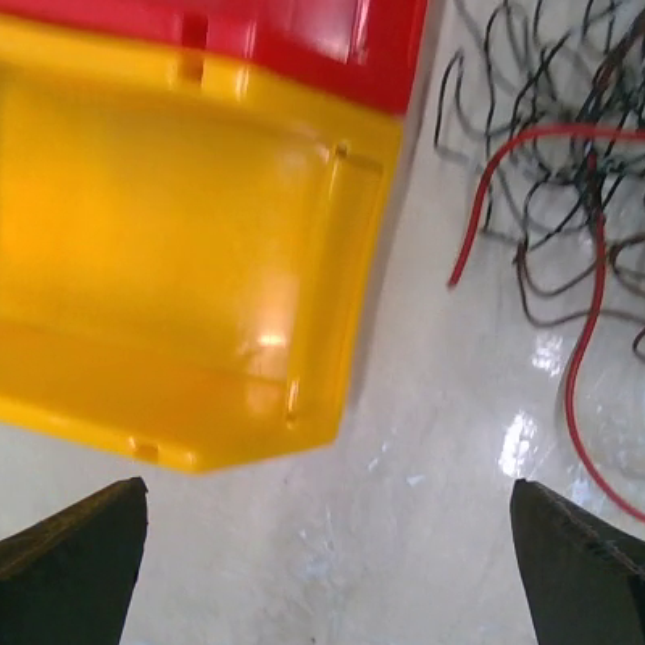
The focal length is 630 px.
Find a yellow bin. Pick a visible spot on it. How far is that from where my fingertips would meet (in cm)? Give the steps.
Where the fingertips would meet: at (327, 496), depth ~ 14.8 cm
Yellow bin: at (105, 241), depth ~ 26.1 cm
Ahead = object depth - fingertip depth = 26.1 - 14.8 = 11.3 cm
Right of the fingertips ~ -9.9 cm
Down from the fingertips ~ -8.7 cm
Distance = sqrt(ahead**2 + right**2 + down**2) = sqrt(11.3**2 + (-9.9)**2 + (-8.7)**2) = 17.4 cm
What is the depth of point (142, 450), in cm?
20.0
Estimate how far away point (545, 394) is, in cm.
26.1
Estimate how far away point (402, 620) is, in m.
0.299
